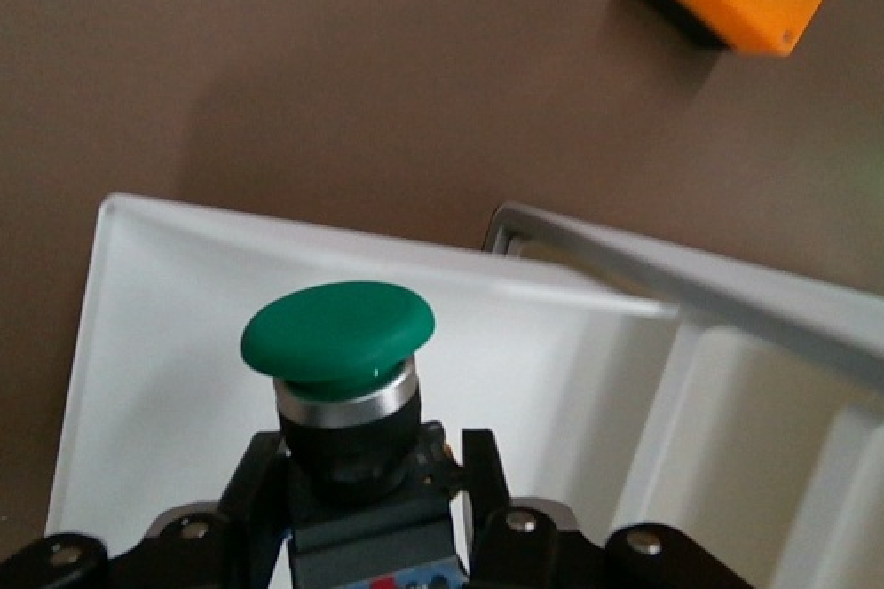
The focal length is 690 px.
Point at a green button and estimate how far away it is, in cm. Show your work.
Location: (336, 341)
Edge pixels: (242, 341), (425, 341)
Apparent size = 425 − 242 = 183 px
True size ≈ 3.5 cm
Distance = focal length × true size / apparent size = 690 × 3.5 / 183 = 13.2 cm
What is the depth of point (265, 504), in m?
0.134
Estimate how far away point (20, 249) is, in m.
0.303
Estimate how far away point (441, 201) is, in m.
0.370
